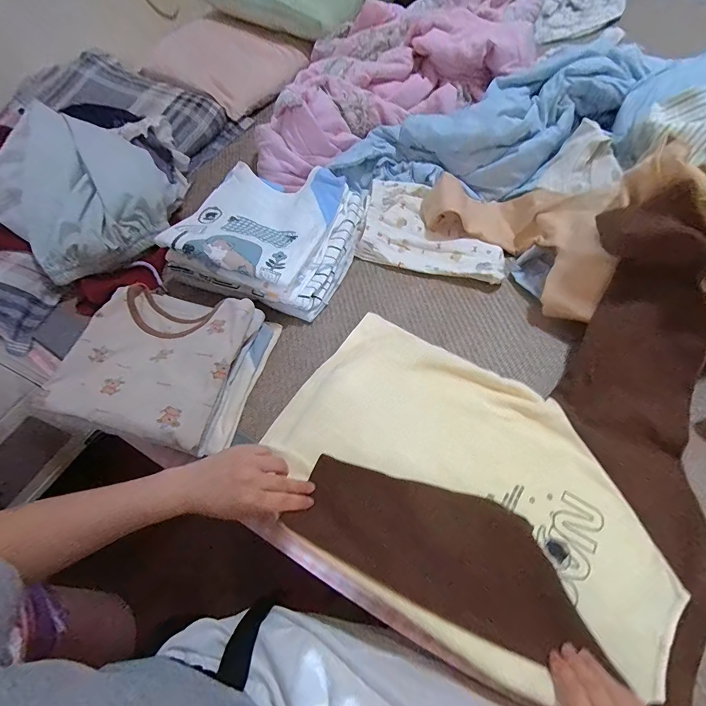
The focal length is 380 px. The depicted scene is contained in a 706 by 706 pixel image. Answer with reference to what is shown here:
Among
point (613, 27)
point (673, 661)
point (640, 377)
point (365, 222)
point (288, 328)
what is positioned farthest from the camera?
point (613, 27)

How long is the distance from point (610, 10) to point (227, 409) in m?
1.544

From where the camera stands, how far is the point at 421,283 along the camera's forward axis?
2.084ft

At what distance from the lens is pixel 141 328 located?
1.816ft

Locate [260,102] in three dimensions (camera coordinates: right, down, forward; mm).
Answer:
(-241, -656, 990)

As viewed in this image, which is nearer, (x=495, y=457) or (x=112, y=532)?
(x=112, y=532)

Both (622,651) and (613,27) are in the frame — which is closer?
(622,651)

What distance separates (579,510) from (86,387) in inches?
24.31

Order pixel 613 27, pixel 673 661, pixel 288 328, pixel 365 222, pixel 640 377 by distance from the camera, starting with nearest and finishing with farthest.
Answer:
pixel 673 661
pixel 640 377
pixel 288 328
pixel 365 222
pixel 613 27

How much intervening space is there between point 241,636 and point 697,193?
709mm

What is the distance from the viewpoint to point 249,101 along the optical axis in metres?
1.004

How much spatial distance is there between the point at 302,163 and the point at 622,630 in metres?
0.816

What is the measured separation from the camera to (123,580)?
0.788 m

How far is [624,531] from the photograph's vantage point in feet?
1.309

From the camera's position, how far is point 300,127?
713 mm

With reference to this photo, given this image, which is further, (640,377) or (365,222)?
(365,222)

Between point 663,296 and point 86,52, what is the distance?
1394mm

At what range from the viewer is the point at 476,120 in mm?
652

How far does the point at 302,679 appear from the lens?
0.382 m

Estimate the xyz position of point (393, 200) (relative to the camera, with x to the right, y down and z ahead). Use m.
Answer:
(0.072, -0.270, 0.672)

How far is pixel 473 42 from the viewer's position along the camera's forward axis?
765 mm

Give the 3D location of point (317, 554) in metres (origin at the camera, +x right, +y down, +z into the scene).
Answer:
(-0.040, 0.225, 0.423)

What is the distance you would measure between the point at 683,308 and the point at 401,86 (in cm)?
74.0
